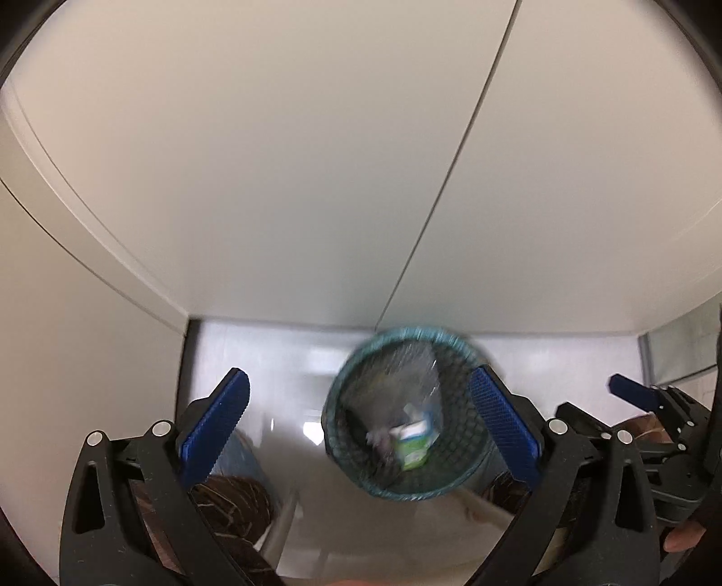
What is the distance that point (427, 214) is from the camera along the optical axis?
0.235 metres

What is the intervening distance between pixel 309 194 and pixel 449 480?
445 millimetres

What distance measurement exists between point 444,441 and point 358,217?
471mm

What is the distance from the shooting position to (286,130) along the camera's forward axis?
15.8 centimetres

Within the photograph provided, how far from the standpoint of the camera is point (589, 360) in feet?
2.343

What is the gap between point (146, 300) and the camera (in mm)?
403

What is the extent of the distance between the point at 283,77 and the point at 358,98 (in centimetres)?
4.7

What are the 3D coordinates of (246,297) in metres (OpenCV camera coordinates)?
(-0.188, 0.002, 0.440)

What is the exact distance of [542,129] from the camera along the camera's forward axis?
13.2 centimetres

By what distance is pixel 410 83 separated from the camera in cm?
12.3

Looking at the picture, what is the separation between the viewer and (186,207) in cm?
22.7

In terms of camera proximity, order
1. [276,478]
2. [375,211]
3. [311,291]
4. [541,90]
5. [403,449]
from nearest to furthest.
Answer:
[541,90] → [375,211] → [311,291] → [403,449] → [276,478]

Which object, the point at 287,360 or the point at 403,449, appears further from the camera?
the point at 287,360

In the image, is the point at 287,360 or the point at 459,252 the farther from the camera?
the point at 287,360

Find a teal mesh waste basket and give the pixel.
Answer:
[409,482]

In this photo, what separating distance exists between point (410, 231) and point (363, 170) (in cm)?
8.8

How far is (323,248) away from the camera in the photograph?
29.7cm

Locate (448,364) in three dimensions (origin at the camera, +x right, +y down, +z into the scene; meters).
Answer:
(0.164, 0.123, 0.478)
